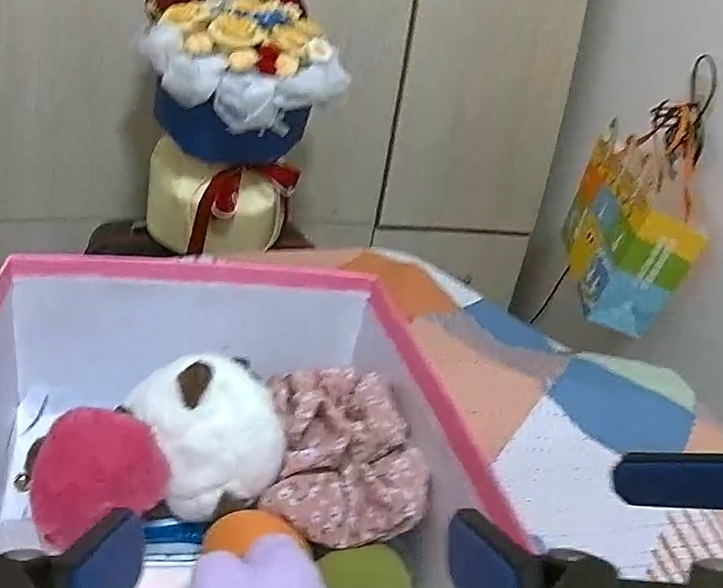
Query: Between the patchwork bedspread located at 628,402 and the orange ball located at 254,530, which is at greater depth? Return JSON.
Result: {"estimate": "patchwork bedspread"}
Query: Is the magenta pompom located at 99,470 farther from the camera than the floral pink scrunchie located at 354,452, or is it the other way around? Return JSON.
Result: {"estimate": "floral pink scrunchie"}
Query: What depth does the camera see the pink box located at 190,269 at, in mm? No need to be exact. Return JSON.
Result: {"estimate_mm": 351}
Query: Guess how far the green ball located at 368,584 is from the lens. Answer in mm. No need to be exact. Return JSON.
Result: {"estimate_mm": 282}
Query: Does the white panda plush located at 213,429 appear closer to the camera than the bouquet located at 245,64 in this picture? Return JSON.
Result: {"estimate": true}
